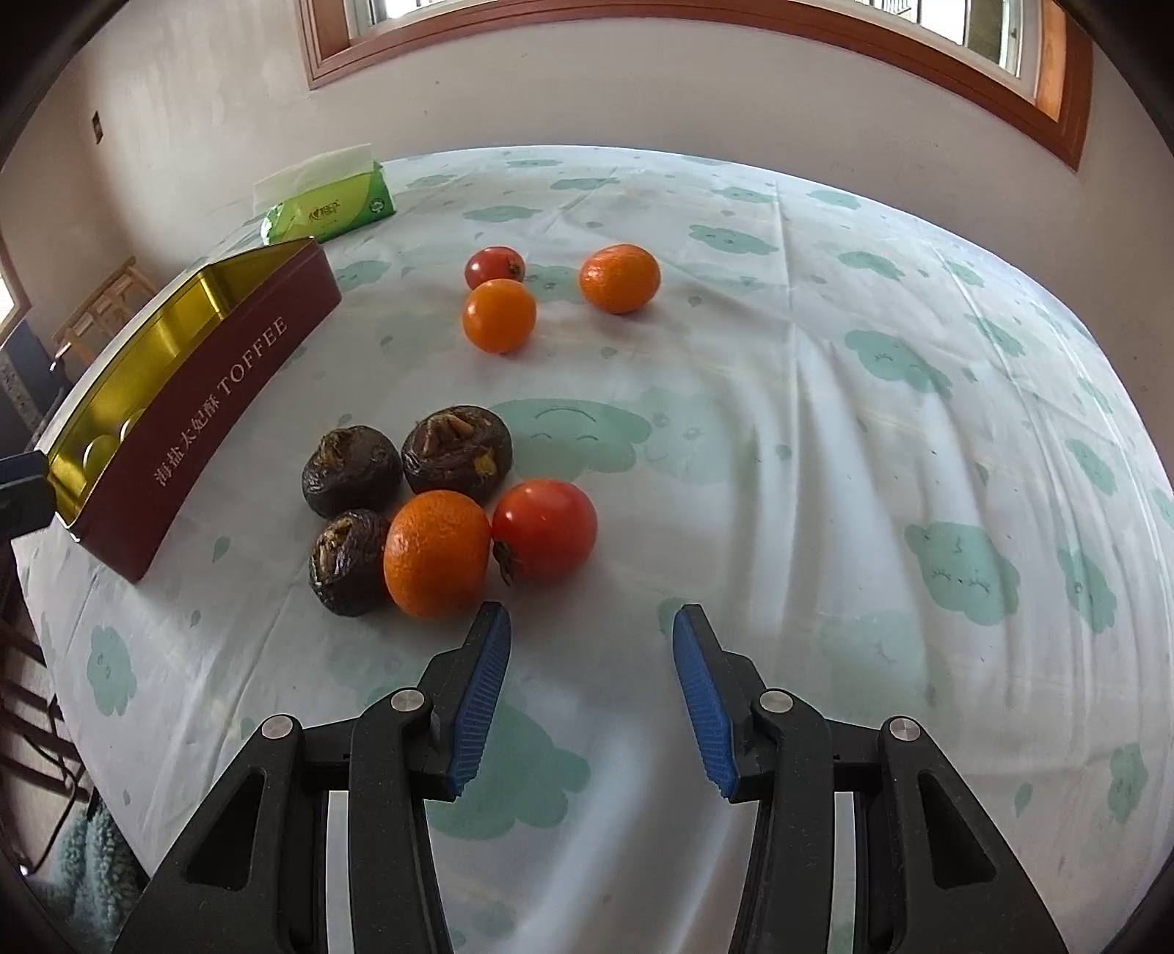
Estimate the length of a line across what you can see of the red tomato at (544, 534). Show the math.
Real size ~ 2.9 cm
Edges: (542, 479), (547, 580)
Apparent size = sqrt((547 - 542)**2 + (580 - 479)**2) = 101 px
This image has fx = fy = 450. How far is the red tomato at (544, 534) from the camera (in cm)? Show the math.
Depth = focal length * real size / apparent size = 450 * 2.9 / 101 = 12.9 cm
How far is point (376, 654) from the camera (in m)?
0.127
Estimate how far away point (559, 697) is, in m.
0.120
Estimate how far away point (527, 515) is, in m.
0.125
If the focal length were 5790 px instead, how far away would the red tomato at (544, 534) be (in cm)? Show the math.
Depth = focal length * real size / apparent size = 5790 * 2.9 / 101 = 166.2 cm
